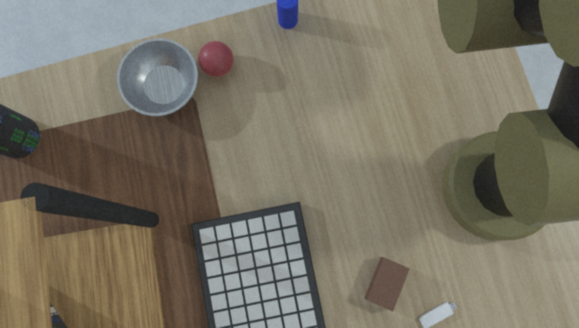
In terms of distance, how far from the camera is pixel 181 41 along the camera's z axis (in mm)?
640

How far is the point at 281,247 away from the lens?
578 millimetres

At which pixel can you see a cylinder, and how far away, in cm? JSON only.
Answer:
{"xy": [287, 13], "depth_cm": 59.8}

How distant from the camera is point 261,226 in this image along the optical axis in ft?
1.910

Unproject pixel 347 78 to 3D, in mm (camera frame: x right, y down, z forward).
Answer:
(73, -107, 630)

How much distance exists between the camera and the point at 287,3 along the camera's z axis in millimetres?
587

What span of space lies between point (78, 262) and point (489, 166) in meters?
0.472

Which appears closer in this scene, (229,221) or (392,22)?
(229,221)

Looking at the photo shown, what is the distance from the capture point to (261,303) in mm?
571

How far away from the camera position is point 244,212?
0.590 m

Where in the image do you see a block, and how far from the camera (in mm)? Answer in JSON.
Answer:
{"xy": [386, 283], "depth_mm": 567}

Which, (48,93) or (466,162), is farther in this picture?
(48,93)

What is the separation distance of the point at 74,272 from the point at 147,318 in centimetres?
10.1

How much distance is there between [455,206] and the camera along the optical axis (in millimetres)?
571

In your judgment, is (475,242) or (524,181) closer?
(524,181)

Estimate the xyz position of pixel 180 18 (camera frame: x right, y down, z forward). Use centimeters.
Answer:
(-31.1, -41.4, 143.9)

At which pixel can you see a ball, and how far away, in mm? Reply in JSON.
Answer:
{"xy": [216, 59], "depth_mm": 592}

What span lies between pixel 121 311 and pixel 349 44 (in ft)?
1.381

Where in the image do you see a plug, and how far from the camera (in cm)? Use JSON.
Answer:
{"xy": [437, 314], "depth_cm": 57.6}

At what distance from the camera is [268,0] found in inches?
56.92

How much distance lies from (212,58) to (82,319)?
13.20 inches
